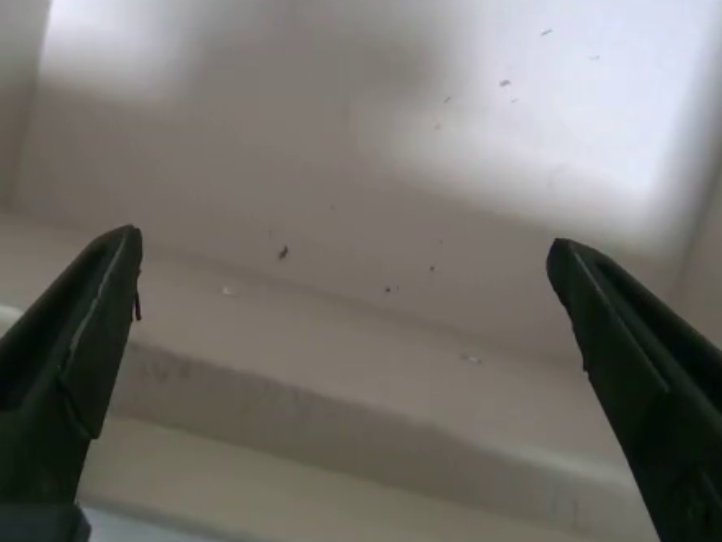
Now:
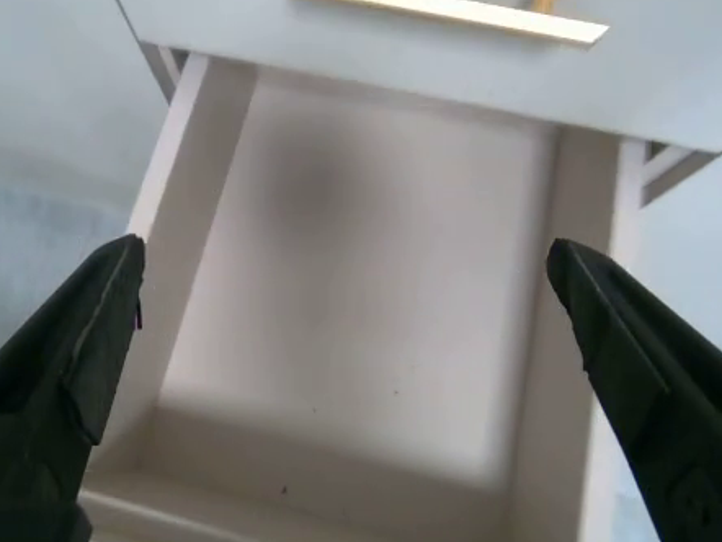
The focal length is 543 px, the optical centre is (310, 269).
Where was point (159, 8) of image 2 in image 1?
out of view
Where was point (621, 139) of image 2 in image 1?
out of view
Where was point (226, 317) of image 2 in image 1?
[109, 75]
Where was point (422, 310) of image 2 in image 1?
[500, 82]
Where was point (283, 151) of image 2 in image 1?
out of view
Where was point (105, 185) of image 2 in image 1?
out of view
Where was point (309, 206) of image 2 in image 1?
out of view
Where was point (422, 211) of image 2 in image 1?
out of view
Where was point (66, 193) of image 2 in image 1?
out of view
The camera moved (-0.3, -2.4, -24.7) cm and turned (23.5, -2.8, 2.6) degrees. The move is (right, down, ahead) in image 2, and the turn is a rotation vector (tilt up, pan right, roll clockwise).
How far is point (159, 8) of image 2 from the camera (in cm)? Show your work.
In image 1: out of view, so can't triangulate
Depth by eye ~ 34.9 cm
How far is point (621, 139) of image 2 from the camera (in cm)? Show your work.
In image 1: out of view, so can't triangulate
Depth by eye ~ 41.1 cm
